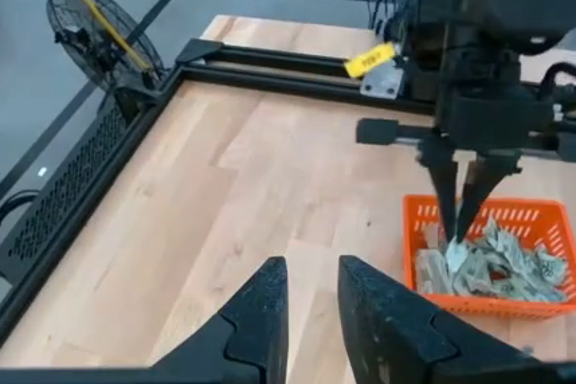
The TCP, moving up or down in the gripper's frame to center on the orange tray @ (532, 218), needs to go 116 millimetres down.
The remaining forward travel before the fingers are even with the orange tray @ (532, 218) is 306 millimetres.
